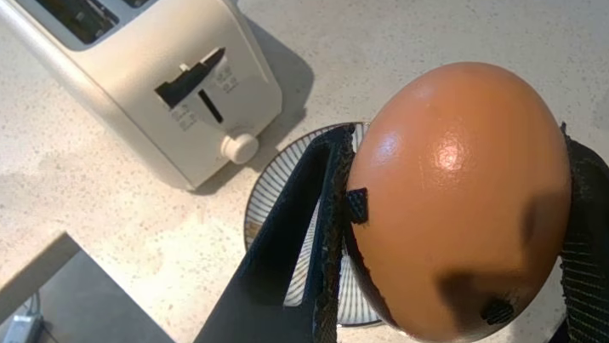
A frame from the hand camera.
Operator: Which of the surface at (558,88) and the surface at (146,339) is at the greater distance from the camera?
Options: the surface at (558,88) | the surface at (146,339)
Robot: the surface at (146,339)
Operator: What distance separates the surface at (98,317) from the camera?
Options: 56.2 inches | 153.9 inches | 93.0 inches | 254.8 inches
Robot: 56.2 inches
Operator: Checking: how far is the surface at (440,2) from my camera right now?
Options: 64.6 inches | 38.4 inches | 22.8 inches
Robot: 22.8 inches
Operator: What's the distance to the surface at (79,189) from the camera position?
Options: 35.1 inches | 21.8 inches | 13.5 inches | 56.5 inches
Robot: 21.8 inches
